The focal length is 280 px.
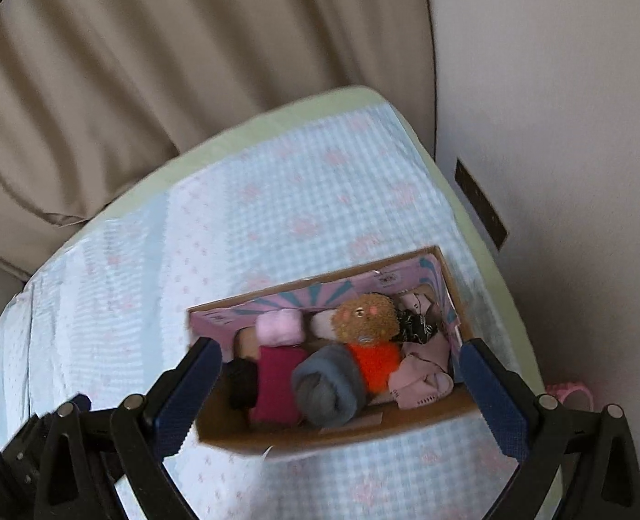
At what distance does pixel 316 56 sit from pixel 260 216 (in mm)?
455

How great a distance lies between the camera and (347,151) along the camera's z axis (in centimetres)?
49.4

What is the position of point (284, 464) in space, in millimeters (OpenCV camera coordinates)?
(-52, 270, 304)

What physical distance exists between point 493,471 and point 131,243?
82.3cm

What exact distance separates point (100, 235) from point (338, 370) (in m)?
0.819

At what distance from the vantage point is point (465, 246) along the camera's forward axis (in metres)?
0.352

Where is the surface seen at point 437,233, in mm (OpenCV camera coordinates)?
(164, -38, 373)

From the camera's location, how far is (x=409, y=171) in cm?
43.3

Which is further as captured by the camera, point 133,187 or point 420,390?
point 133,187

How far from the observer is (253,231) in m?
0.480

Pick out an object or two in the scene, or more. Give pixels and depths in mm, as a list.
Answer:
- folded magenta cloth [275,383]: 310 mm
- rolled grey sock [328,383]: 257 mm
- wall [567,130]: 228 mm
- pale pink roll [280,325]: 324 mm
- cardboard box [337,436]: 228 mm
- brown stuffed toy [364,317]: 291 mm

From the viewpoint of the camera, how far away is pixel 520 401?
61 millimetres

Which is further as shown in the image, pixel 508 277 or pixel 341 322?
pixel 508 277

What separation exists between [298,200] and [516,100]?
405mm

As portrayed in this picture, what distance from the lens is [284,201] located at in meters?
0.487

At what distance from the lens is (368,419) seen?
0.834 feet

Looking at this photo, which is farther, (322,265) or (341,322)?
(322,265)

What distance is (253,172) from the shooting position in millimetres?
547
